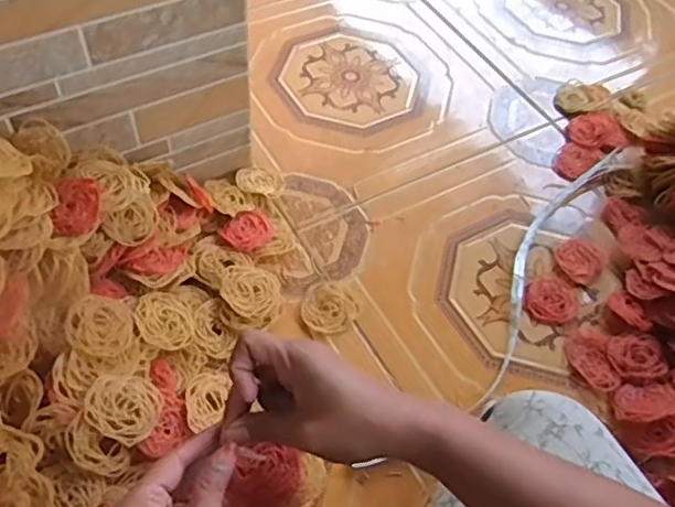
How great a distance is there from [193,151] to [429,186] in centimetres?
28.4

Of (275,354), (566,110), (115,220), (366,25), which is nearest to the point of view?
(275,354)

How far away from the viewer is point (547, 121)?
2.947 feet

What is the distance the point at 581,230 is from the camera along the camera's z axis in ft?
2.569

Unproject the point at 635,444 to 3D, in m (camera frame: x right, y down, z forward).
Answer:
(0.277, 0.178, 0.616)

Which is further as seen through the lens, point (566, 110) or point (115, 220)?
point (566, 110)

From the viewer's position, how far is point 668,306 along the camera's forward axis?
0.685 m

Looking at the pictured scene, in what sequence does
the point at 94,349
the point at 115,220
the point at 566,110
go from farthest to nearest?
the point at 566,110 > the point at 115,220 > the point at 94,349

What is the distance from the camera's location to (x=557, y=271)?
0.741m

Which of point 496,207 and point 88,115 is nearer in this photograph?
point 88,115

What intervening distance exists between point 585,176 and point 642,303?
198 mm

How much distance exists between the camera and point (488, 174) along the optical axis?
0.821m

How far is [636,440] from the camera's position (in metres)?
0.618

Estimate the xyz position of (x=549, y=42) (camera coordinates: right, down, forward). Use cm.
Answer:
(32.3, -32.1, 100.9)

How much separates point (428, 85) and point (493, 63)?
0.410 feet

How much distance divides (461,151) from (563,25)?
1.130 feet

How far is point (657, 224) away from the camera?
78.4 cm

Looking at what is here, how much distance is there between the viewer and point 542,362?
680 mm

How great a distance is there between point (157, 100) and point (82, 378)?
27.6 cm

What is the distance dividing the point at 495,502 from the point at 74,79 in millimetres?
486

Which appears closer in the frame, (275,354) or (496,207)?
(275,354)

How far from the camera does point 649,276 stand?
717 mm

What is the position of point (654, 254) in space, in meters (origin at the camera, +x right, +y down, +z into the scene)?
(0.354, 0.001, 0.741)
